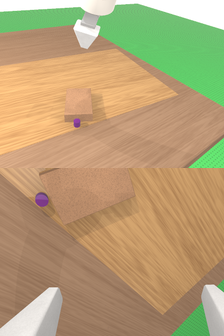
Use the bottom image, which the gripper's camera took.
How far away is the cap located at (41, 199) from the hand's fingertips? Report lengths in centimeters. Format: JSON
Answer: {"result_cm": 21.2}
